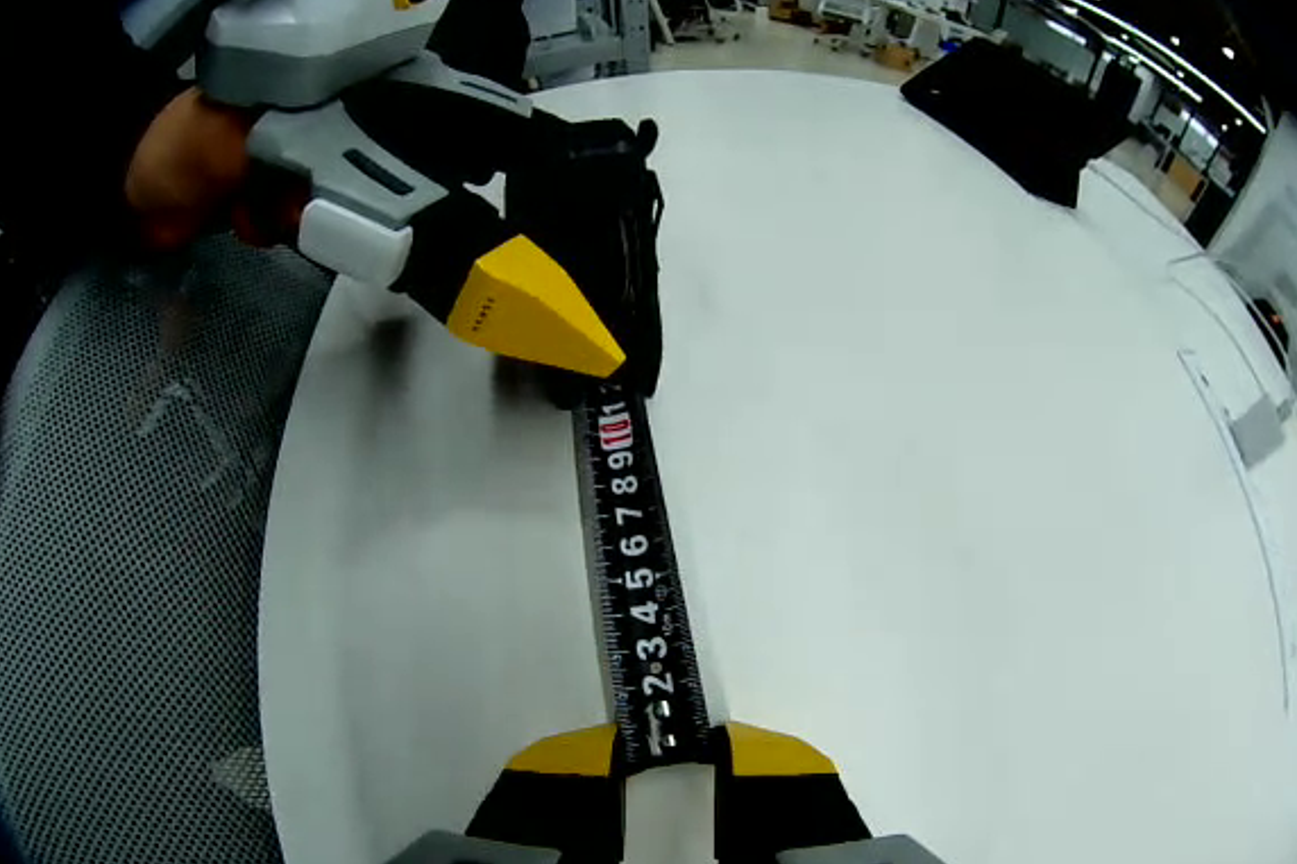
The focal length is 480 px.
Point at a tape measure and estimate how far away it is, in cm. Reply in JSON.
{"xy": [645, 631], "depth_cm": 11.5}
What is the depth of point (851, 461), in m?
0.157
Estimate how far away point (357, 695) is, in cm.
12.8
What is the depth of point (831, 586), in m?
0.138
